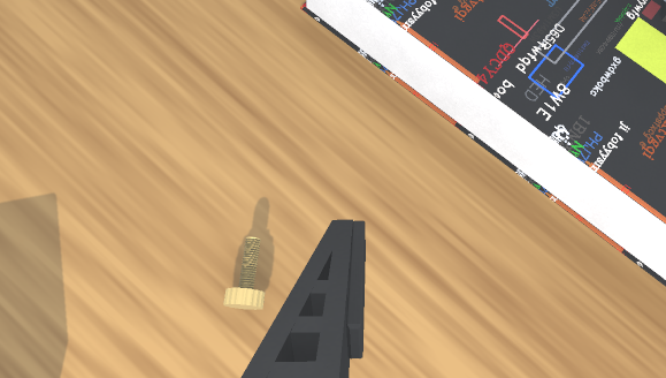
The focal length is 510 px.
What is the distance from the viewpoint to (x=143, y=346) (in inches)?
6.28

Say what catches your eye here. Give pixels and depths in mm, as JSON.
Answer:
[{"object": "bolt", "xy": [246, 280], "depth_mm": 159}, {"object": "book", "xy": [603, 90], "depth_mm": 162}]

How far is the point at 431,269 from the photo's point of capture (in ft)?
0.558

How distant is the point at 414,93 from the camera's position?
19.2cm

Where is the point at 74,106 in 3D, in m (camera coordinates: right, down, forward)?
(-0.090, -0.029, 0.187)

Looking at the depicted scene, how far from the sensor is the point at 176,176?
17.9 cm

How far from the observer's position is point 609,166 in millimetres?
152

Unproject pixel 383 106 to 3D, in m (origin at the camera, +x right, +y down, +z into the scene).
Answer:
(0.019, -0.031, 0.191)

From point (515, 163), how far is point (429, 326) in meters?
0.068

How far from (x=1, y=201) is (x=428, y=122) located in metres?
0.147

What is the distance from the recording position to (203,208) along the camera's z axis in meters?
0.175

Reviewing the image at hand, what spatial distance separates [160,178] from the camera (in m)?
0.179

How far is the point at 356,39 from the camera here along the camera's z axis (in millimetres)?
196
